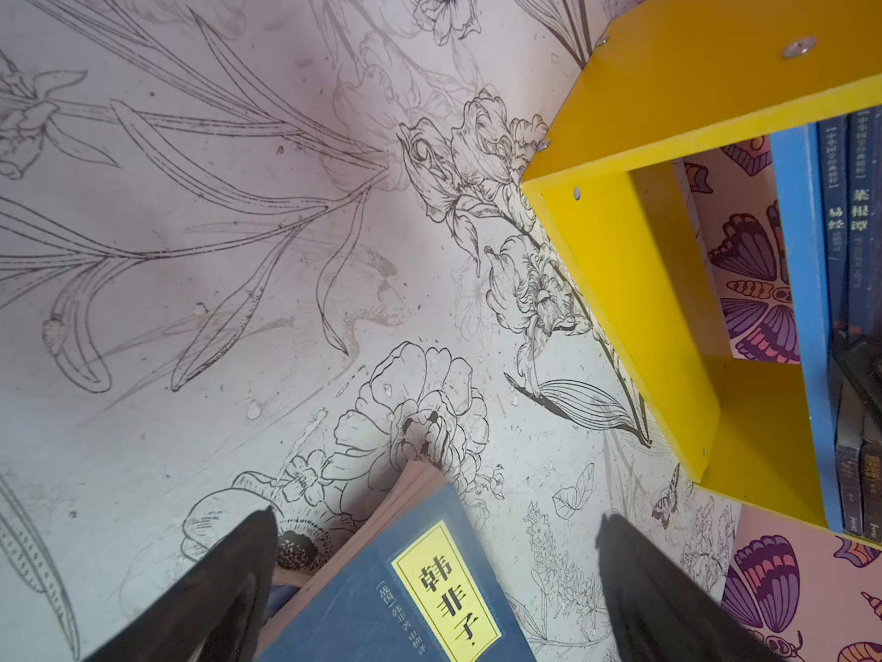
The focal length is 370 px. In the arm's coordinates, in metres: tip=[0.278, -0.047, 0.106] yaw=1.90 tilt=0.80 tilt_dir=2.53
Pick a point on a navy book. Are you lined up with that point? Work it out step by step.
Navy book: at (414, 601)
Spot straight below the gripper: (292, 438)
Gap right in the image ≈ 0.050 m
Gap up in the image ≈ -0.080 m
Image right, in the arm's axes = (cos(yaw), sin(yaw)) = (cos(1.90), sin(1.90)) = (-0.323, 0.946)
Image up, in the arm's axes = (-sin(yaw), cos(yaw)) = (-0.946, -0.323)
Move = gap right * image right + gap up * image up = 0.050 * (-0.323, 0.946) + (-0.080) * (-0.946, -0.323) = (0.060, 0.073) m
Goal = tip + move = (0.278, -0.047) + (0.060, 0.073) = (0.338, 0.026) m
Length of the move = sqrt(0.060^2 + 0.073^2) = 0.094 m
Lined up (within 0.02 m)? 0.094 >= 0.02, so no
